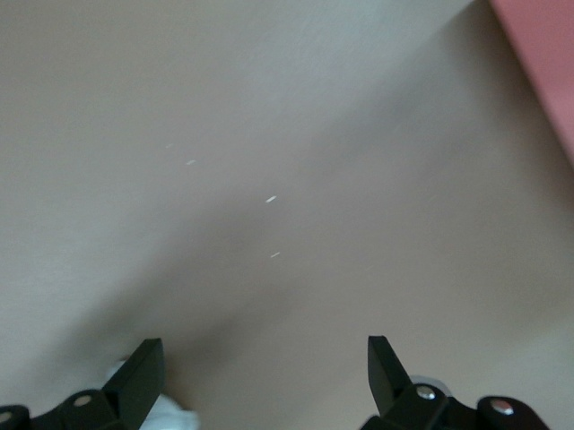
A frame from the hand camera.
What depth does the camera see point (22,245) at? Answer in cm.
Somewhere near 33.3 cm.
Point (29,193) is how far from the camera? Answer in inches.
About 12.8 in.
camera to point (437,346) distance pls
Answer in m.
Roughly 0.404 m.
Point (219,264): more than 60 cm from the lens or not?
no
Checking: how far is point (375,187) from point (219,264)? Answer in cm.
approx 17.9 cm
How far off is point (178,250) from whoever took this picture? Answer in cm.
I'd estimate 35.0 cm.
